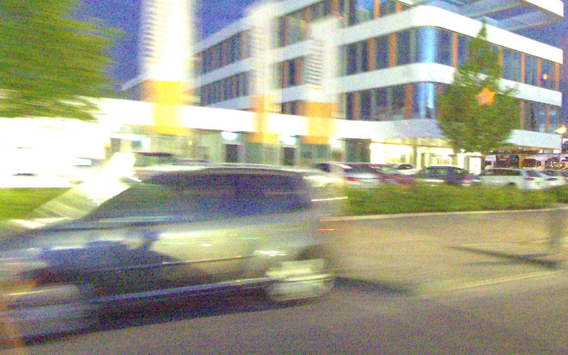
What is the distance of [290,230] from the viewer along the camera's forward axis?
544cm

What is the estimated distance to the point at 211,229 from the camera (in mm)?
4988

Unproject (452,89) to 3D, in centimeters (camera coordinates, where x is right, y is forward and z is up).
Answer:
(921, 2468, 460)

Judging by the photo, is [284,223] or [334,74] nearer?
[284,223]

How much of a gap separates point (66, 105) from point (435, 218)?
37.5ft

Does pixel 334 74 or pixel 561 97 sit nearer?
pixel 334 74

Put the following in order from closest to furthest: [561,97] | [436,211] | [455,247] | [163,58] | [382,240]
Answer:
[455,247]
[382,240]
[163,58]
[436,211]
[561,97]

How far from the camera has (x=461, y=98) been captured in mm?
23584

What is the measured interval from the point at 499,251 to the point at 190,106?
796 cm

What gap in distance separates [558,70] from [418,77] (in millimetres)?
17404

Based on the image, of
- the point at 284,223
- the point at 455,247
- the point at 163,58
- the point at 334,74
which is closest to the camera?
the point at 284,223

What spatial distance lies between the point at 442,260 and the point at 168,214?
16.2 feet

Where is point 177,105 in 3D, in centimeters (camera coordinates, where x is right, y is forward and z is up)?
(-275, 1207, 180)

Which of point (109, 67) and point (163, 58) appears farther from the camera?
point (109, 67)

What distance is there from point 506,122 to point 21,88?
21.1 m

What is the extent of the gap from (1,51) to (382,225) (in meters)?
10.7

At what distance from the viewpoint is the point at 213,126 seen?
26651 millimetres

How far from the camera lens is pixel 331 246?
5.79m

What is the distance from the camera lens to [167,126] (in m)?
12.2

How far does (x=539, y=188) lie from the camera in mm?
23874

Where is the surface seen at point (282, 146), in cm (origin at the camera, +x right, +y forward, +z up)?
(-10, 3037, 193)

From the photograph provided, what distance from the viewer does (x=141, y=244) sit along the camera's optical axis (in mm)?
4636

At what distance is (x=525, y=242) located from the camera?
1105 centimetres
